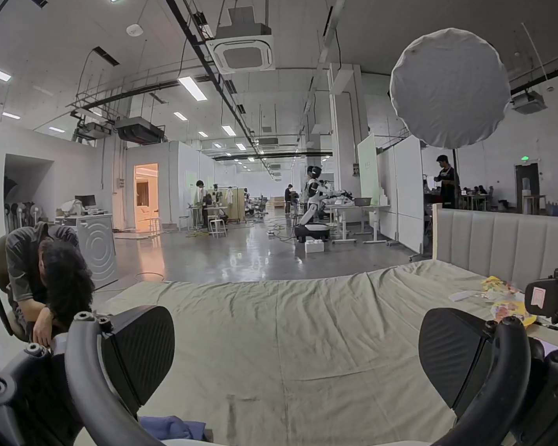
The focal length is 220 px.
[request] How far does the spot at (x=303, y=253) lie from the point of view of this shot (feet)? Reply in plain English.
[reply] 12.3 ft from the camera.
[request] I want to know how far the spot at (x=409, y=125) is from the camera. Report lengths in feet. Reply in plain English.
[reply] The depth is 4.0 ft.
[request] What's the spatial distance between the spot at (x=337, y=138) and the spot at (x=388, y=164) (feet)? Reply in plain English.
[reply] They're about 8.3 ft apart.
